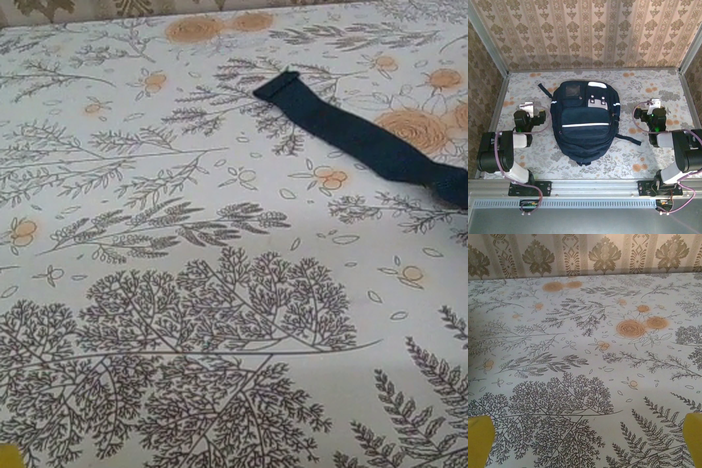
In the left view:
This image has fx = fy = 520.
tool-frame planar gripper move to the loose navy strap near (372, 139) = 4.8 centimetres to the right, then 2.3 centimetres up
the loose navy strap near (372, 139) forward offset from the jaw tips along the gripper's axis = 19.0 centimetres
